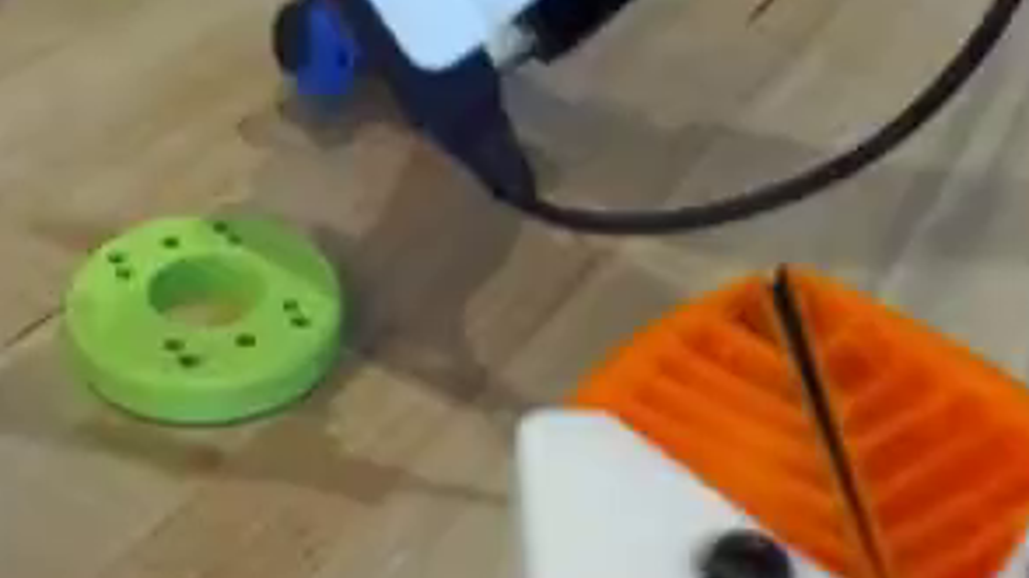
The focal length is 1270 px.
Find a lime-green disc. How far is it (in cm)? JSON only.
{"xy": [204, 296], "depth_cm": 43.1}
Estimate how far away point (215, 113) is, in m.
0.533
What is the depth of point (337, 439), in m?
0.391
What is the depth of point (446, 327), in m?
0.437
